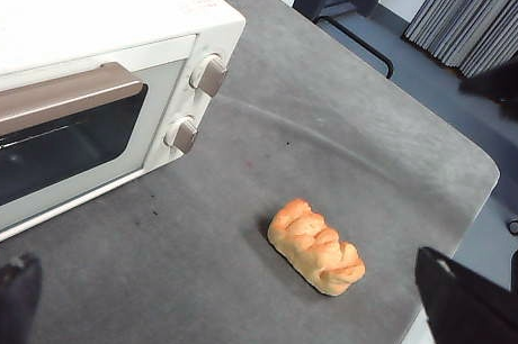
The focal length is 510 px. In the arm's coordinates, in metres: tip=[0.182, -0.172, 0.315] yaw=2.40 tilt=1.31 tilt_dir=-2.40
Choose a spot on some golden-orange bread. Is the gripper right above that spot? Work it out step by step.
Golden-orange bread: at (315, 246)
Spot straight below the gripper: below the image
Error right in the image: about 0.175 m
Error up in the image: about 0.270 m
Image right, in the arm's axes = (cos(yaw), sin(yaw)) = (cos(2.40), sin(2.40)) = (-0.737, 0.675)
Image up, in the arm's axes = (-sin(yaw), cos(yaw)) = (-0.675, -0.737)
Move = error right * image right + error up * image up = 0.175 * (-0.737, 0.675) + 0.270 * (-0.675, -0.737) = (-0.311, -0.081) m
Target = tip + move = (0.182, -0.172) + (-0.311, -0.081) = (-0.129, -0.253) m
Distance to move = sqrt((-0.311)^2 + (-0.081)^2) = 0.321 m
Lined up (within 0.02 m)? 0.321 >= 0.02, so no
